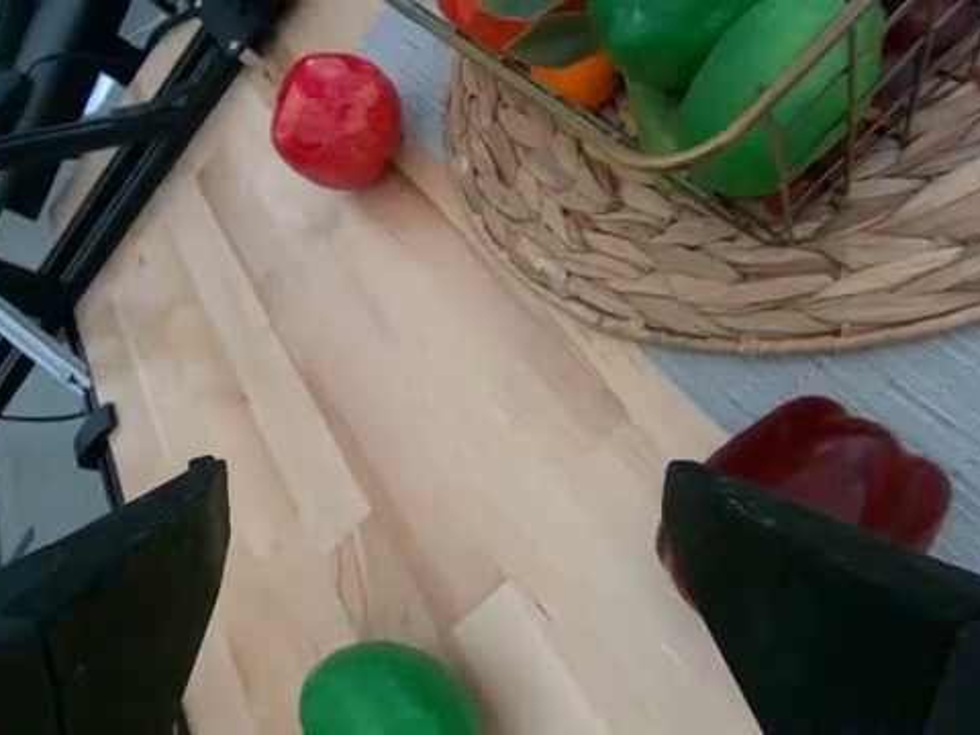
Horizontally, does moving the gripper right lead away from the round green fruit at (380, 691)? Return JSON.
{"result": true}
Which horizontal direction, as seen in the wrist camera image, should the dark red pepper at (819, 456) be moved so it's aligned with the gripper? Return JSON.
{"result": "left"}
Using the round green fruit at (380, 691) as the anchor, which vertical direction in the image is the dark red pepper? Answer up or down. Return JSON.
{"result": "up"}
